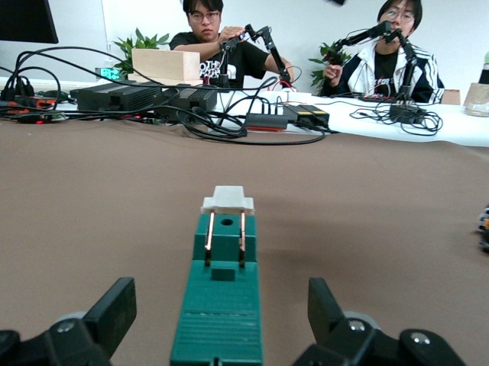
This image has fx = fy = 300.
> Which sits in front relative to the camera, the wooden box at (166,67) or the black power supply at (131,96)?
That would be the black power supply.
